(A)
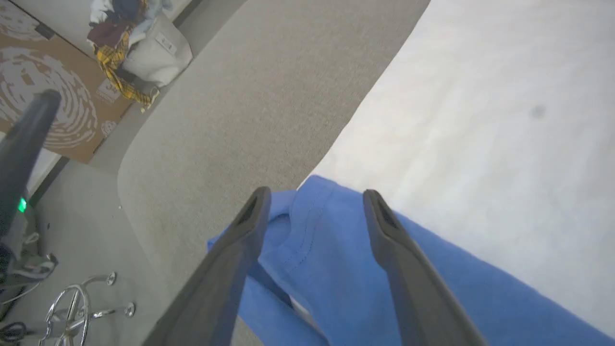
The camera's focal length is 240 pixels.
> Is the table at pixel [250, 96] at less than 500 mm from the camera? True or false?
true
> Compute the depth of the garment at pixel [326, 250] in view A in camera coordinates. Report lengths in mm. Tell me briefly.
It's roughly 138 mm from the lens.
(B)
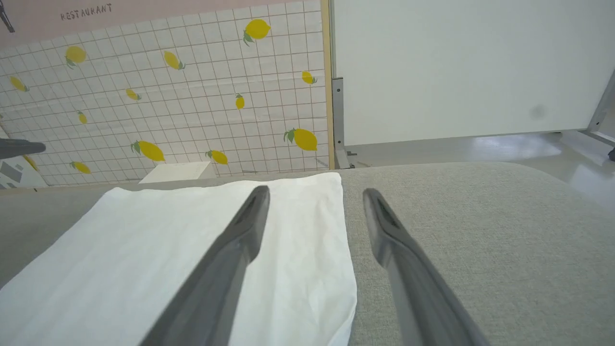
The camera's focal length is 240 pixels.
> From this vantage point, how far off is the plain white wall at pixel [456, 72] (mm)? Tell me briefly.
Estimated at 874 mm.
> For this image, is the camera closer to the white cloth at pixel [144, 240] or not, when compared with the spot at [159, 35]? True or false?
true
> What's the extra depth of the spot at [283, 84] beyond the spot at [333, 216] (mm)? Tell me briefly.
Around 492 mm deeper.
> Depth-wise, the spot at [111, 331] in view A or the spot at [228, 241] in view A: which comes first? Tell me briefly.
Going with the spot at [228, 241] in view A.
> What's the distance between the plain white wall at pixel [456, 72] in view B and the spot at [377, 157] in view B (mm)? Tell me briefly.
448 mm or so.
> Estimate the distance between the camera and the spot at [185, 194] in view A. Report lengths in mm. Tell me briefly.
About 271 mm from the camera.
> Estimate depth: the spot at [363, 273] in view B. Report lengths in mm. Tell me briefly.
It's roughly 197 mm from the lens.
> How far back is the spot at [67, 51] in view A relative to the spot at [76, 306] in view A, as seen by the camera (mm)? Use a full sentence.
The spot at [67, 51] in view A is 231 mm farther back.
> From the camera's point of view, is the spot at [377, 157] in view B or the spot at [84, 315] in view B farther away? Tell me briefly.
That's the spot at [377, 157] in view B.
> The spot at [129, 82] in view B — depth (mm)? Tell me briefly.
That's 760 mm.
